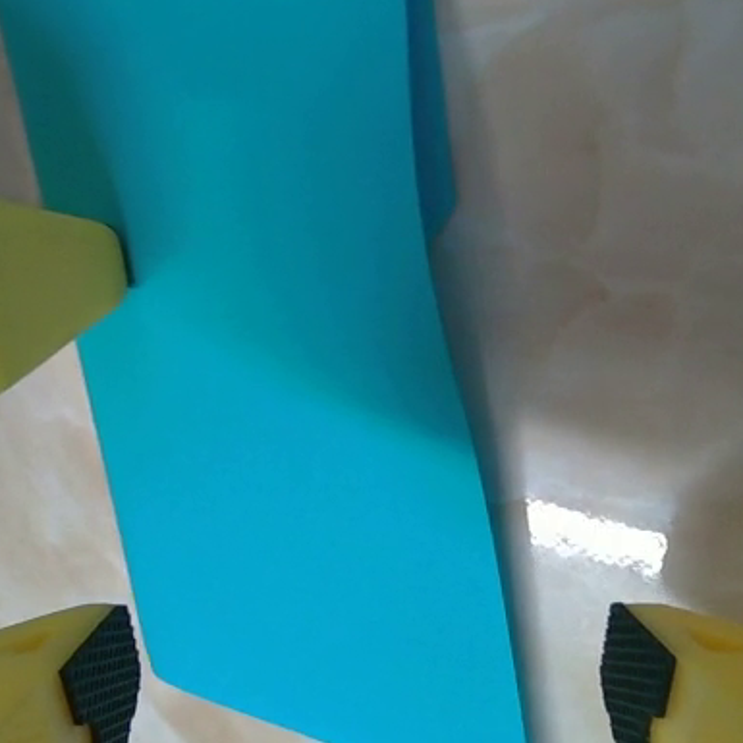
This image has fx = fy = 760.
fingertips to the teal paper at (209,37): 3 cm to the left, 7 cm up, 7 cm forward
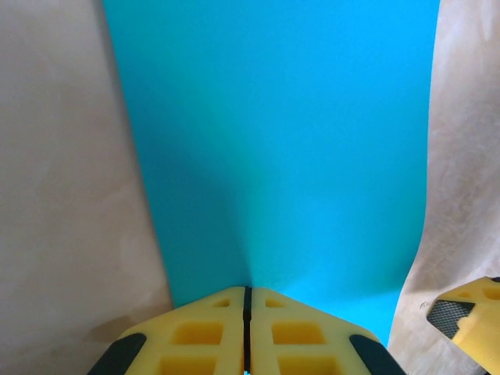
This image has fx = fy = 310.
fingertips to the teal sheet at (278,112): 1 cm to the right, 6 cm up, 1 cm forward
